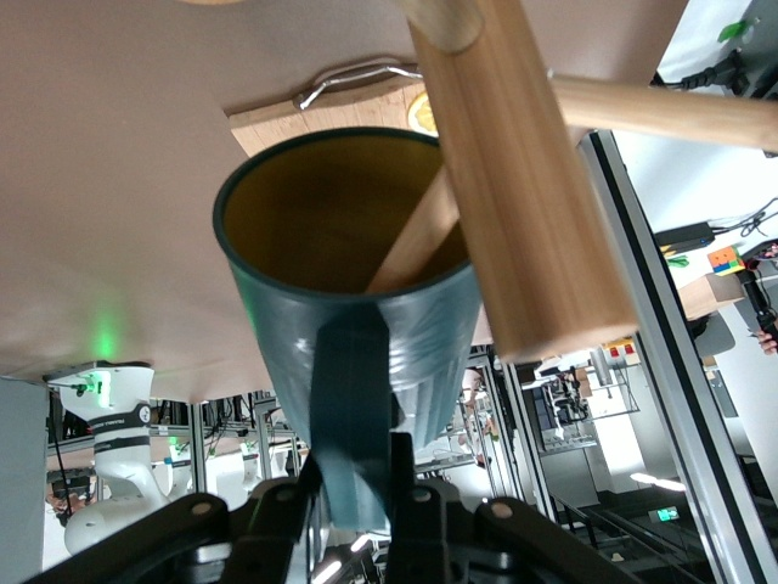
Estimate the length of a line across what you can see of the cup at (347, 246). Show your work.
Actual size ≈ 10.5 cm
Edge pixels: (306, 136), (422, 444)
Size in the image = √((422 - 306)² + (444 - 136)²) = 329 px
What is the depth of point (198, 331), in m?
0.968
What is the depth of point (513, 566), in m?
0.103
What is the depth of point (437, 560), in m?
0.087
